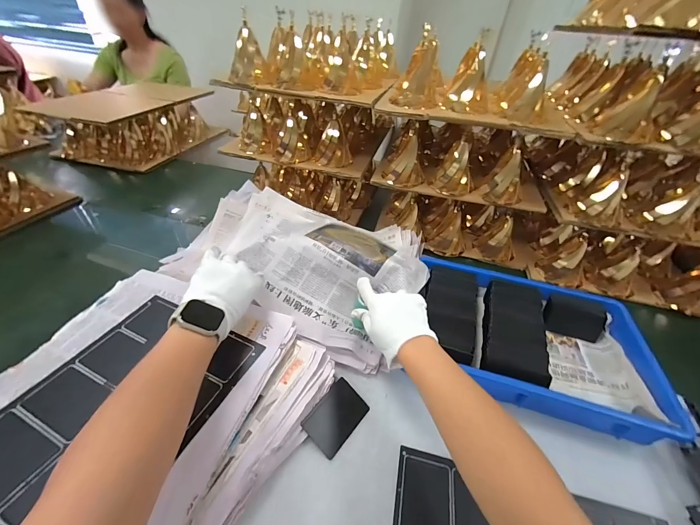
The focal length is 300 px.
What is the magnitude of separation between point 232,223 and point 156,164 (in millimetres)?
525

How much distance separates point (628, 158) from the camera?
509 millimetres

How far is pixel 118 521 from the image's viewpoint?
0.188 m

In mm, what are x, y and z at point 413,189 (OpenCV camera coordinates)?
(137, -157, 640)

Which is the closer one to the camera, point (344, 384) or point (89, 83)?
point (344, 384)

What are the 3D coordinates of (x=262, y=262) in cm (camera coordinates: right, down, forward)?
(-15.1, 0.0, 51.4)

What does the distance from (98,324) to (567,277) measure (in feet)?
2.696

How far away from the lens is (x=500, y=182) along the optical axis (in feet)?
1.920

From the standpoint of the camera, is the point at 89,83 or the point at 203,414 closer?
the point at 203,414

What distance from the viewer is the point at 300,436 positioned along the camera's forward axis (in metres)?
0.371

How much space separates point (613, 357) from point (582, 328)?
0.214 feet

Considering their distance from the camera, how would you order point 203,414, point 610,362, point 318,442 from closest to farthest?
point 203,414
point 318,442
point 610,362

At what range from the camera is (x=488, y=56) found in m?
1.441

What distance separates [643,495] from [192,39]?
8.210ft

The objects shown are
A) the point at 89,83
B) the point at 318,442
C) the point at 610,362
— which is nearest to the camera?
the point at 318,442

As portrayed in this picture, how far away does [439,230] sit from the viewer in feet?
2.322

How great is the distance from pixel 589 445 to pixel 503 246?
395 mm

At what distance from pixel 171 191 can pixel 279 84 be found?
0.527m

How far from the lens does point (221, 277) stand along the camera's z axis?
381 mm

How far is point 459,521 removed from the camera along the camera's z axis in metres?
0.325

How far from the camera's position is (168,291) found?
1.500 ft

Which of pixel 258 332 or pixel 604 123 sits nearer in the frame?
pixel 258 332

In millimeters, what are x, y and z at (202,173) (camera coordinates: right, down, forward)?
(-501, -303, 1011)
